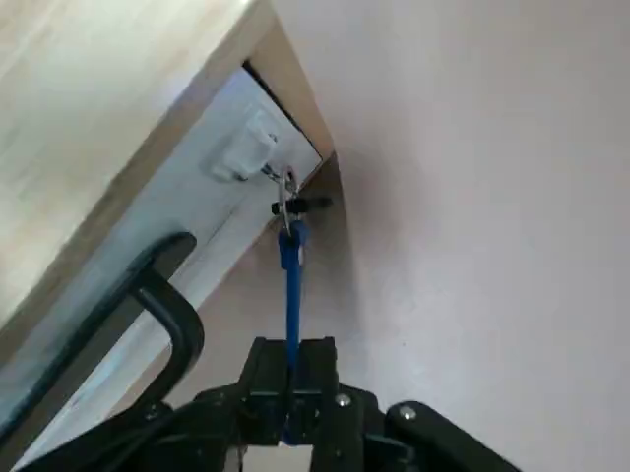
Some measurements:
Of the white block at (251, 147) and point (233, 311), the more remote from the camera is point (233, 311).
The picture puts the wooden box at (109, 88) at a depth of 0.082 m.
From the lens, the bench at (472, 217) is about 0.273 m away.
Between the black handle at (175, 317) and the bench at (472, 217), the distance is 0.218 m.
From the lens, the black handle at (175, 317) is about 0.131 m away.
